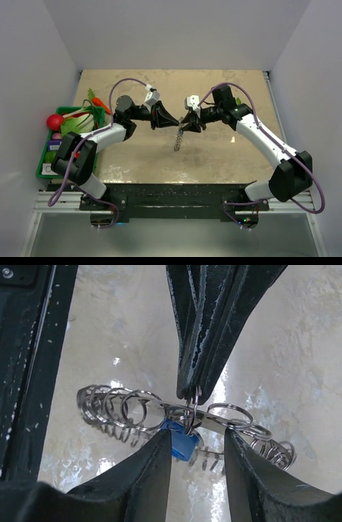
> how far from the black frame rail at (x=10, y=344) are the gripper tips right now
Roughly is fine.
350 millimeters
